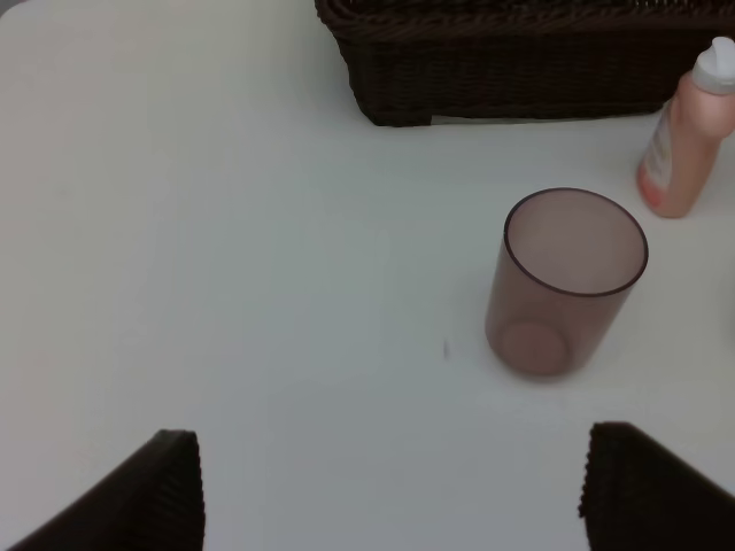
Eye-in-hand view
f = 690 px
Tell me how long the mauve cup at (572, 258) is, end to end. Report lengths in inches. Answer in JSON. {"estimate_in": 4.0}
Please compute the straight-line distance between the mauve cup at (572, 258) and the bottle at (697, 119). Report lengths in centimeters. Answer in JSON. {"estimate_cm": 12.8}
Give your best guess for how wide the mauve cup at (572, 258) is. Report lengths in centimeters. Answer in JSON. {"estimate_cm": 6.3}
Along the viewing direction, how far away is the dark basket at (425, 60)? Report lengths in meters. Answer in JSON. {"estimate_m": 0.469}
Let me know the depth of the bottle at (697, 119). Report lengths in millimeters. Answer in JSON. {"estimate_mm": 419}
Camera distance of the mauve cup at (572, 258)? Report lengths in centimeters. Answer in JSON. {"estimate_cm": 37.6}
